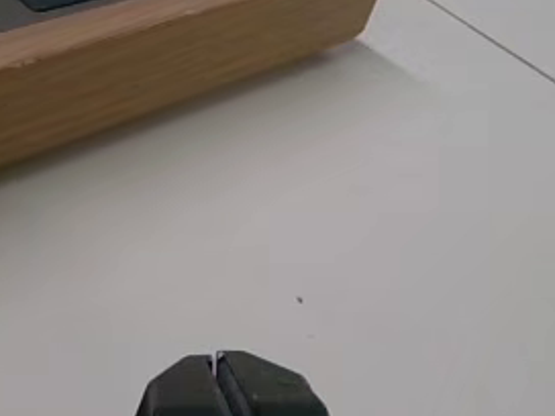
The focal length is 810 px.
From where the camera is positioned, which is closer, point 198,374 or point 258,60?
point 198,374

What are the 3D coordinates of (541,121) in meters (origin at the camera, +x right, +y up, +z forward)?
(0.071, 0.023, 0.240)

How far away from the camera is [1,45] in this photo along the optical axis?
14.4cm

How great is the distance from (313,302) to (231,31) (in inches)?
2.51

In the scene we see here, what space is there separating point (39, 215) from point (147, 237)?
0.072 feet

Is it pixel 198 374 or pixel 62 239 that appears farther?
pixel 62 239

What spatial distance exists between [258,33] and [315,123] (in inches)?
1.15

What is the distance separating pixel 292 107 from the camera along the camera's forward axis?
8.31 inches

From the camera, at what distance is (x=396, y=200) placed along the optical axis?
0.642 ft

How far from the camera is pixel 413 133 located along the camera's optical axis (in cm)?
21.8

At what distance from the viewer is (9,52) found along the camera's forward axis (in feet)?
0.470

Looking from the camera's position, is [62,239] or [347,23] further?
[347,23]

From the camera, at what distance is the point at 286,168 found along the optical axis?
0.192 metres

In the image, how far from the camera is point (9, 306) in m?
0.136

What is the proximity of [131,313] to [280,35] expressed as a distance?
0.085 metres

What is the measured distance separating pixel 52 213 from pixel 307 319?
5.4 centimetres

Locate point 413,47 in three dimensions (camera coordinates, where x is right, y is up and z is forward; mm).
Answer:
(38, 46, 250)

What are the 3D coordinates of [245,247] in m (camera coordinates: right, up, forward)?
(-0.007, -0.008, 0.167)

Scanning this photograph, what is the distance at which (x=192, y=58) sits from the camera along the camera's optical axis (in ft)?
0.587

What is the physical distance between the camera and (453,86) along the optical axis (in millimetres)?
241

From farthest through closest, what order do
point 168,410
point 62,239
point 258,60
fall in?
1. point 258,60
2. point 62,239
3. point 168,410

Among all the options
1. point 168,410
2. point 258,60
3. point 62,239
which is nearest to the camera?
point 168,410

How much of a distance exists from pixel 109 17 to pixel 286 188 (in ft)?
0.180
